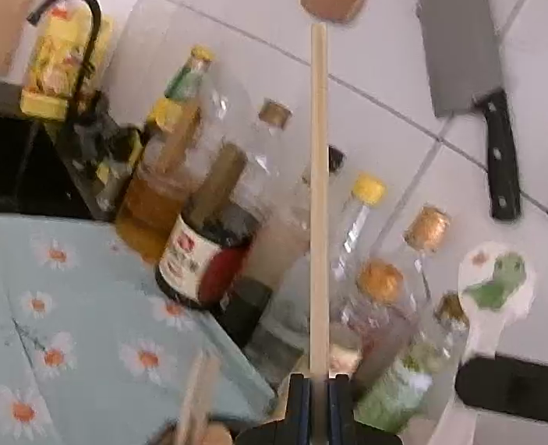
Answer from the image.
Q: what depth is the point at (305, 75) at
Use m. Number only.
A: 0.597
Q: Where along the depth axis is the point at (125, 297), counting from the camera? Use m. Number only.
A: 0.533
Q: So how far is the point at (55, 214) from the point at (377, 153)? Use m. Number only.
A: 0.551
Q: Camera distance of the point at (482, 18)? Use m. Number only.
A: 0.421
